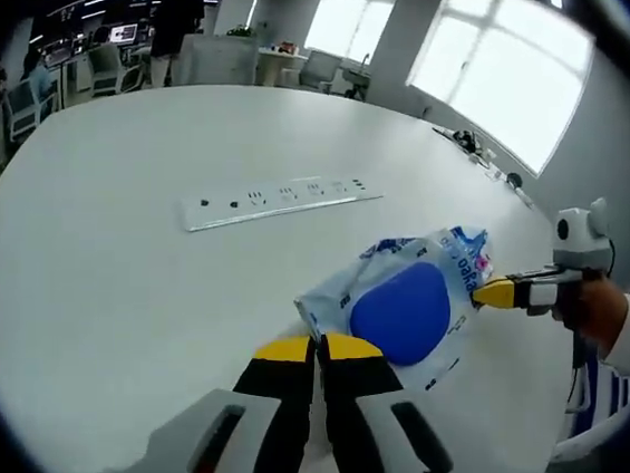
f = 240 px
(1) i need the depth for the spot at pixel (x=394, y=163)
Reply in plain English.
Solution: The camera is 19.0 inches from the spot at pixel (x=394, y=163).
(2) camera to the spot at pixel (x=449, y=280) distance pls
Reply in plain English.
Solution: I'd estimate 8.1 inches.
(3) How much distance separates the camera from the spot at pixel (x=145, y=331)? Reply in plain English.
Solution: Close to 5.2 inches.
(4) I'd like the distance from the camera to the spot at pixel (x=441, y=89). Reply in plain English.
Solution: The depth is 72.9 inches.
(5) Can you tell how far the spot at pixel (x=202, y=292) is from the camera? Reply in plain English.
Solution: The camera is 6.8 inches from the spot at pixel (x=202, y=292).
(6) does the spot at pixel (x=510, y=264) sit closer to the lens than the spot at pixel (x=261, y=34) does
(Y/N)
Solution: Y
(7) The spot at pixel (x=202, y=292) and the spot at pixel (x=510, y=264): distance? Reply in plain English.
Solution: My estimate is 21.0 inches.
